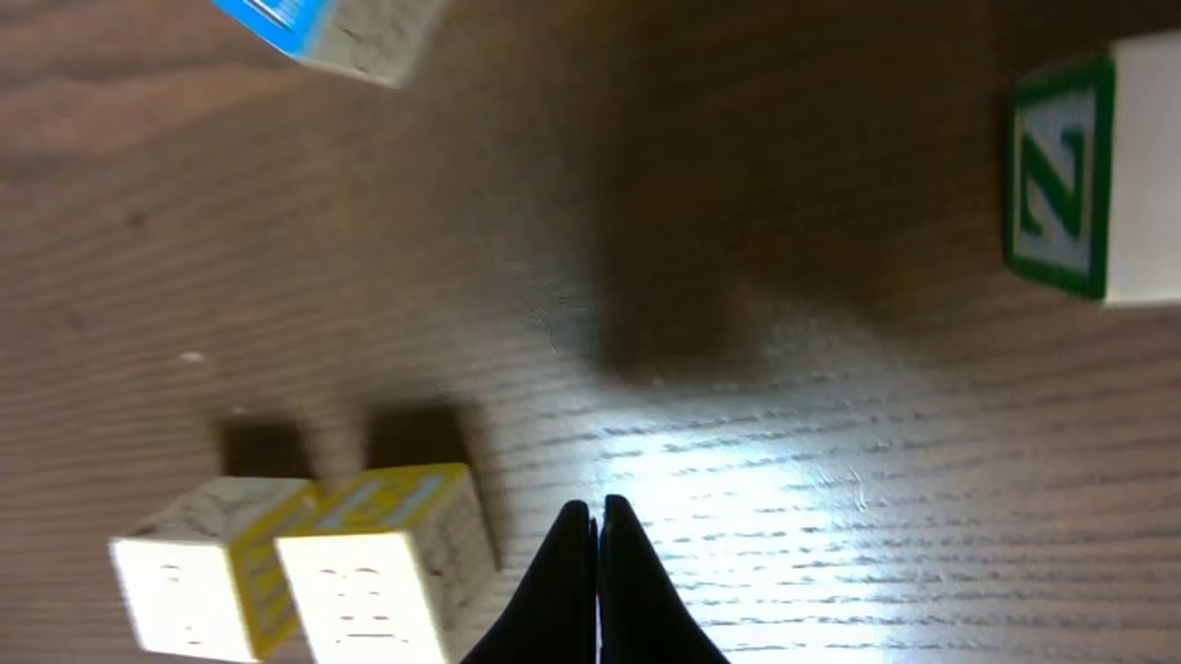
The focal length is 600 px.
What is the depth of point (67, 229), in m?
0.151
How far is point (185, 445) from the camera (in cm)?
15.8
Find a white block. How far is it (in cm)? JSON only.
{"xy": [388, 563], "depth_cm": 11.3}
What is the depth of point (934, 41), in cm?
9.6
